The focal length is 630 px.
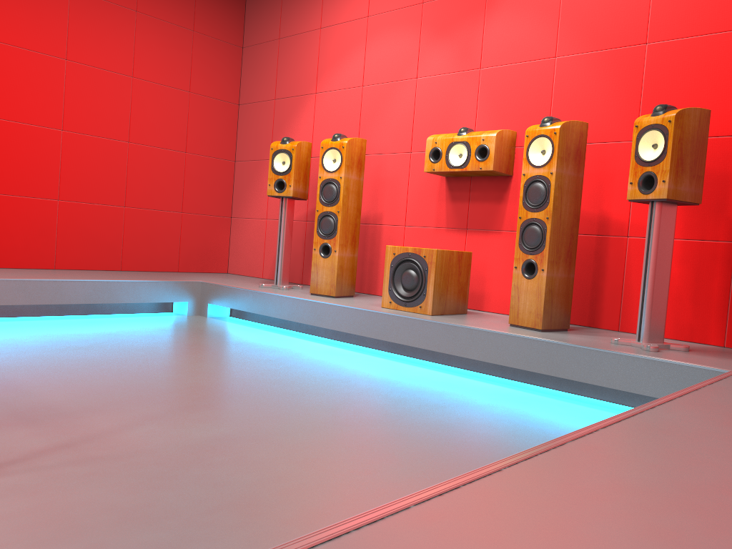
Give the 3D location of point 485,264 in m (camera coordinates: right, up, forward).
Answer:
(0.73, 0.06, 3.90)

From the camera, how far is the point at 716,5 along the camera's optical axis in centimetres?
306

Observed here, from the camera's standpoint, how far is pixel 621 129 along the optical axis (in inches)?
132

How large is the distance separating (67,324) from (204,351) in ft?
3.47

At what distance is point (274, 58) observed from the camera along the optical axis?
5.30 metres

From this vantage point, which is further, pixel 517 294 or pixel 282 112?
pixel 282 112

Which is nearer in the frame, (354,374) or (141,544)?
(141,544)

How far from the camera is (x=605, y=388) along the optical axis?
2.79m

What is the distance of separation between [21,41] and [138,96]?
87cm

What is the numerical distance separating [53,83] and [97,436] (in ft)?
11.5

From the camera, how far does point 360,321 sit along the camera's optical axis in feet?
11.5

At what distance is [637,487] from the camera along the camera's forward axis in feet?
3.35

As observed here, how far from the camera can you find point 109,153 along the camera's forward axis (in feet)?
15.8

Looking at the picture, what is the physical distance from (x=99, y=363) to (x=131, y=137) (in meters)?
2.69

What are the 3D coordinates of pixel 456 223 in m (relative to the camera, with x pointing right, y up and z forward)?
(0.58, 0.33, 4.05)

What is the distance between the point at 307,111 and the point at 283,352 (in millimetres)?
2361

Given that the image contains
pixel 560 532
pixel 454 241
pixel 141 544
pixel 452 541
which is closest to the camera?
pixel 452 541

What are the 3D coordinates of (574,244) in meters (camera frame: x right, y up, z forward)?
(1.04, 0.15, 3.16)

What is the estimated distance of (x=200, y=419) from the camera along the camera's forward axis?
6.71 ft

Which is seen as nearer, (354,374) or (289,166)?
(354,374)

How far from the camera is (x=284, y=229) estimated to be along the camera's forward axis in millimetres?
4433

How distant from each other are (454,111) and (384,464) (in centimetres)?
284

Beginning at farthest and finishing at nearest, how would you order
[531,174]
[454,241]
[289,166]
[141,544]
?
[289,166]
[454,241]
[531,174]
[141,544]
